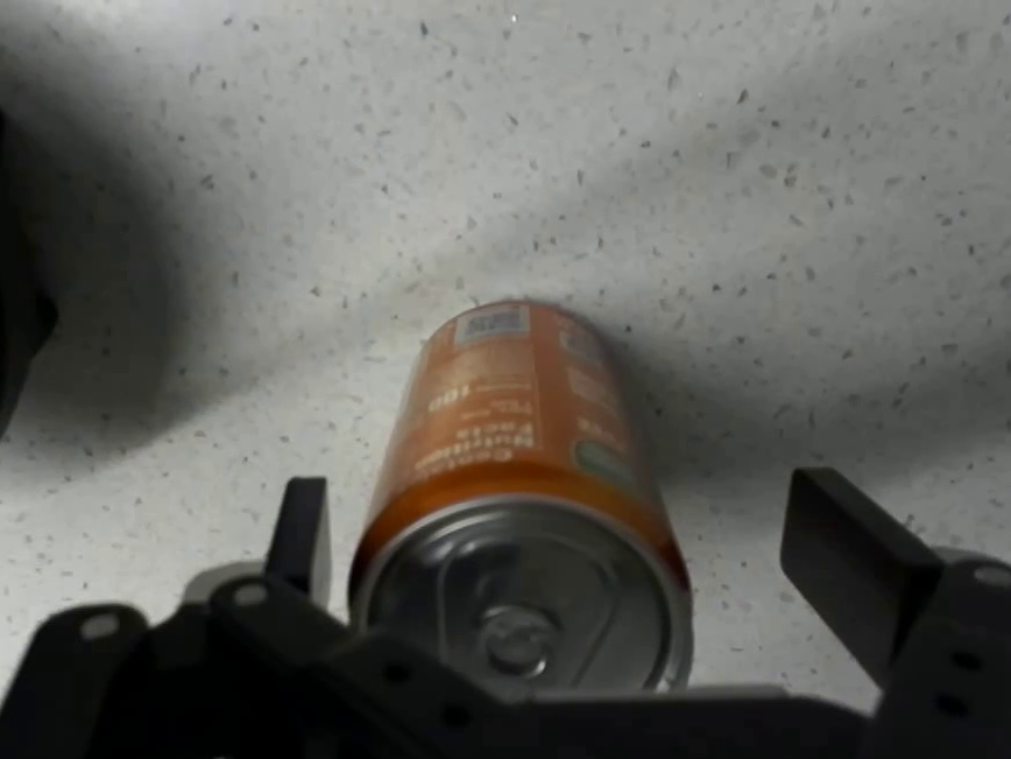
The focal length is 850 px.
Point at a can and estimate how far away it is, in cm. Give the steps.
Location: (516, 573)
Edges: (371, 506), (659, 494)
Apparent size = sqrt((659 - 371)**2 + (506 - 494)**2) = 288 px
Real size ~ 5.0 cm
Depth = focal length * real size / apparent size = 850 * 5.0 / 288 = 14.8 cm
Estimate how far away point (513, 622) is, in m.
0.14
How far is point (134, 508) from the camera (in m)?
0.26
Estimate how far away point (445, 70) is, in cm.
19.7
